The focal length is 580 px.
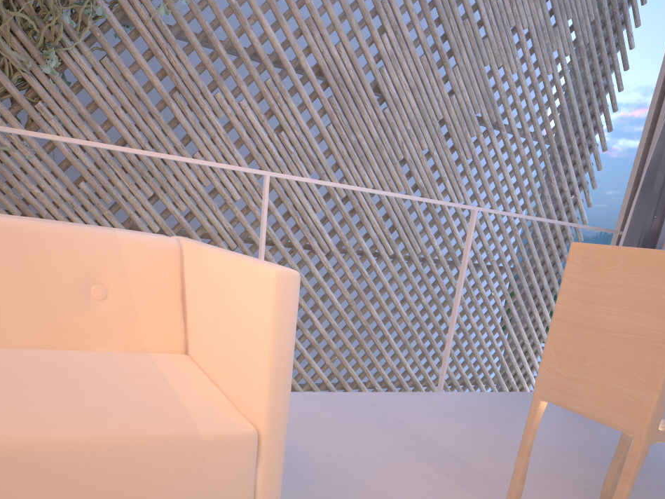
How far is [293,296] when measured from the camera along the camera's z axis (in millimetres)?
527

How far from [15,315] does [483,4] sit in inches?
133

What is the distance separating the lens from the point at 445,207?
3666mm

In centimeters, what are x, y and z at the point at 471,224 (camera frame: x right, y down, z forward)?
(36, -6, 164)

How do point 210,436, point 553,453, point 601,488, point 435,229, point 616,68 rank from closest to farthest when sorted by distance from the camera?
point 210,436 < point 601,488 < point 553,453 < point 616,68 < point 435,229

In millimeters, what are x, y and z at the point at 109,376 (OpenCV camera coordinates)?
(-238, 128, 612)

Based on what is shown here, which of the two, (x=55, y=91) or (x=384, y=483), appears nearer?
(x=384, y=483)

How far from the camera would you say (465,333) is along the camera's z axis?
3.88 m

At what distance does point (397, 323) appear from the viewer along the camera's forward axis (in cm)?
358

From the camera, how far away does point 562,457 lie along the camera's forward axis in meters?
1.16

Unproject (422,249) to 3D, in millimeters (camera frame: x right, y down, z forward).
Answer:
(524, 9, 3618)

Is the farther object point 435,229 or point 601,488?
point 435,229

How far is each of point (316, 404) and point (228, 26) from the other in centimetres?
205

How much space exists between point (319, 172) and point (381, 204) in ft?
1.49

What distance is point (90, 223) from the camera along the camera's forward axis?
2.68 meters

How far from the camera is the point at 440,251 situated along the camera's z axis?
3.68 meters

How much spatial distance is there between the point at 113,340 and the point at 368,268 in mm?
2778

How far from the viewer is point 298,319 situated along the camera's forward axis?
322 cm

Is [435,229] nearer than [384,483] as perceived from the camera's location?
No

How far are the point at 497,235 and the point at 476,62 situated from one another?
95 cm

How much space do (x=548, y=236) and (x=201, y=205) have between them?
2386 mm

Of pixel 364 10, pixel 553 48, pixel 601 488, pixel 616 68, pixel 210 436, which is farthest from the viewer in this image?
pixel 616 68

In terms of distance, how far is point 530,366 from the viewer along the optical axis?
14.4 feet
